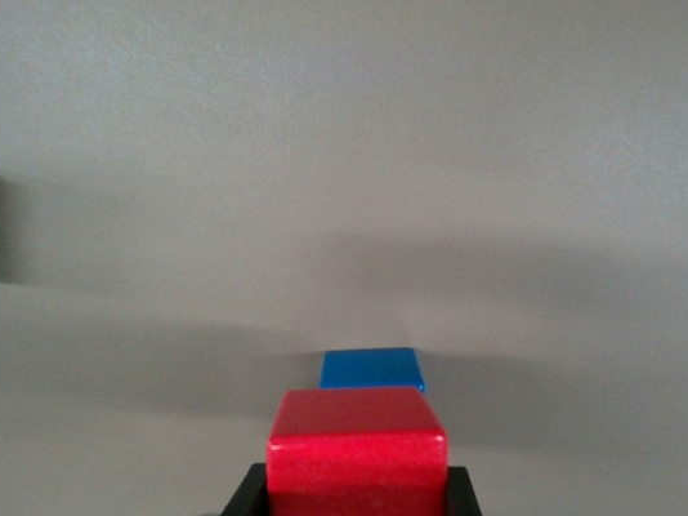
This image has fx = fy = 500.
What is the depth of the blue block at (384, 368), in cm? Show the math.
Physical size ≈ 4.9 cm
Edges: (323, 366), (421, 370)
Size in the image = √((421 − 323)² + (370 − 366)²) = 98 px
Depth = focal length × physical size ÷ size in the image = 500 × 4.9 ÷ 98 = 25.0 cm
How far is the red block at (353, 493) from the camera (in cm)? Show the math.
Physical size ≈ 4.8 cm
Edges: (270, 496), (444, 491)
Size in the image = √((444 − 270)² + (496 − 491)²) = 174 px
Depth = focal length × physical size ÷ size in the image = 500 × 4.8 ÷ 174 = 13.8 cm
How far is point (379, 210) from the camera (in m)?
0.25
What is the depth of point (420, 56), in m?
0.23
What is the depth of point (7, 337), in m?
0.26
